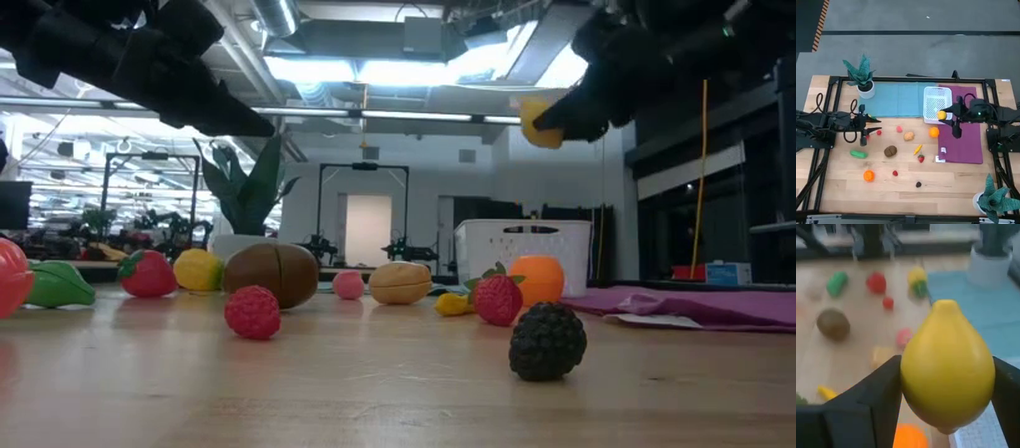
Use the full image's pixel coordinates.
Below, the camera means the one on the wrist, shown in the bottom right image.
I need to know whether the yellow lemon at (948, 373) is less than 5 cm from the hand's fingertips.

Yes

